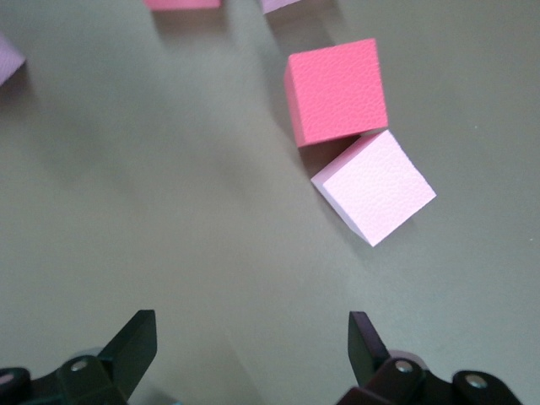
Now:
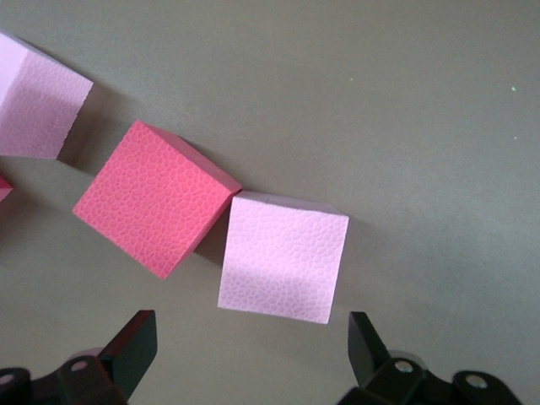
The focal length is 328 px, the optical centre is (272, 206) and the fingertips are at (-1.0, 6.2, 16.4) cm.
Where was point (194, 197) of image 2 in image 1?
[366, 111]
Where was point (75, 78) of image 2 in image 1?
out of view
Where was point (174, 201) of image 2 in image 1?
[353, 102]
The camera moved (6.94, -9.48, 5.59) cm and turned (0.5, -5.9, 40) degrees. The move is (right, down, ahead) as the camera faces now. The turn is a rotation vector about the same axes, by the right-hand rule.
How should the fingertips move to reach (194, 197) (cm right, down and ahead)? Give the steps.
Match in image 1: (366, 111)
Lens distortion: small
Corrected for the turn = (366, 111) rotated by (-0.5, 5.9, -40) degrees = (315, 61)
Disparity in y = 61 − 197 = -136 px
Pixels from centre = 61 − 206 = -145 px
Depth = (focal length × move down − pixels from centre × move ahead) / disparity = (328 × (-9.48) − (-145) × 5.59) / (-136) = (-3109.44 − (-810.55)) / (-136) = -2298.89 / (-136) = 16.9 cm
Right of the camera = (x − centre x) × depth / focal length = (194 − 272) × 16.9 / 328 = -4.0 cm
Down from the camera = (y − centre y) × depth / focal length = (197 − 206) × 16.9 / 328 = -0.5 cm
From the fingertips = (right, down, depth) − fingertips = (-4.0, -0.5, 16.9) − (-1.0, 6.2, 16.4) = (-3.0, -6.7, 0.5) cm
Between the fingers? no
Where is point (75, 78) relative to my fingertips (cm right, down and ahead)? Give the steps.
Match in image 1: out of view, so can't triangulate
Depth by eye ≈ 20.1 cm
Right of the camera = (x − centre x) × depth / focal length = (75 − 272) × 20.1 / 328 = -12.1 cm
Down from the camera = (y − centre y) × depth / focal length = (78 − 206) × 20.1 / 328 = -7.8 cm
From the fingertips = (right, down, depth) − fingertips = (-12.1, -7.8, 20.1) − (-1.0, 6.2, 16.4) = (-11.1, -14.0, 3.7) cm
Between the fingers? no
